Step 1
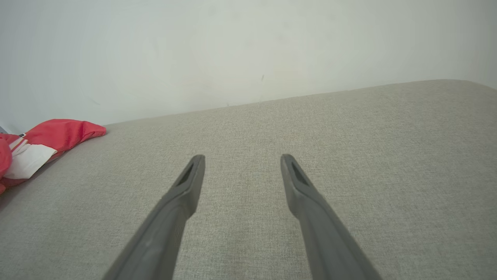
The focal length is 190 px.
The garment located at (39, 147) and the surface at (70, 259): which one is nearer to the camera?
The surface at (70, 259).
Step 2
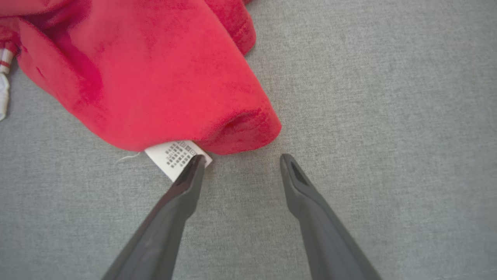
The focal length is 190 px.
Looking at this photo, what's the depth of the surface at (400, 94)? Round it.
12 cm.
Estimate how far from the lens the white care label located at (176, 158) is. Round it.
11 cm.
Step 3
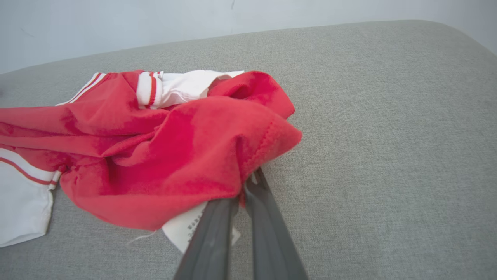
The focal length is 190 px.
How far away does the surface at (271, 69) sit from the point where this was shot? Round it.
25 cm.
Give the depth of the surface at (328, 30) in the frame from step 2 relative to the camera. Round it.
13 cm.
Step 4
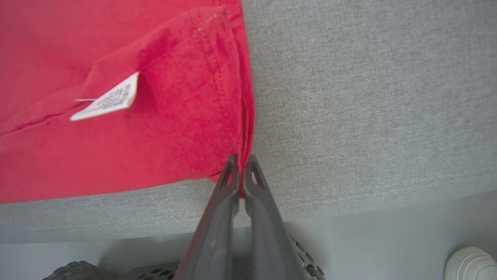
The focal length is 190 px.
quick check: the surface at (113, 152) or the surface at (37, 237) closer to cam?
The surface at (113, 152).
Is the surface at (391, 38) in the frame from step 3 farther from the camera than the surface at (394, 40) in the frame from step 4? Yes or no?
Yes.
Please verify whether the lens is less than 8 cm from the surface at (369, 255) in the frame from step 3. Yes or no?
No.
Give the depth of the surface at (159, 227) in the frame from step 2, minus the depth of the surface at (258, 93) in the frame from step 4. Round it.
-6 cm.
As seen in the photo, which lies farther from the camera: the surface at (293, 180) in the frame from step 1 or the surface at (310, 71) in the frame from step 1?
The surface at (310, 71) in the frame from step 1.
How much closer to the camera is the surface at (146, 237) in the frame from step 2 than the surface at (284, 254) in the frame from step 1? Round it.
10 cm.
